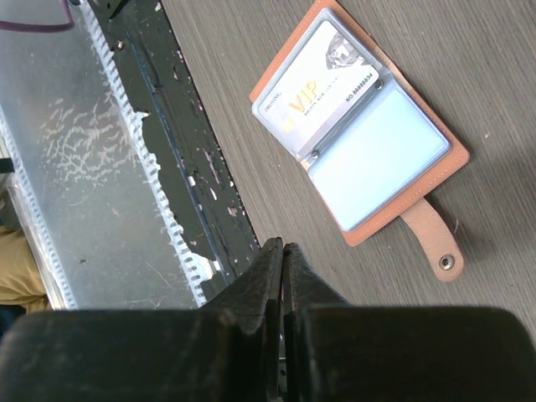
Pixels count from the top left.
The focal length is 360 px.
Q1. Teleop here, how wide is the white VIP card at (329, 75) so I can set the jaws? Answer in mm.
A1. I'd estimate 55 mm.

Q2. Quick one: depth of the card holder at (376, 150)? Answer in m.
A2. Depth: 0.238 m.

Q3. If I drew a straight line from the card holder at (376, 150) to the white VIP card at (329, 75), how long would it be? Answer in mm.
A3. My estimate is 64 mm.

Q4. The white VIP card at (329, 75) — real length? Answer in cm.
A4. Approximately 8.8 cm.

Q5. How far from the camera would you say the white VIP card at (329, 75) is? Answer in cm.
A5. Its depth is about 25.4 cm.

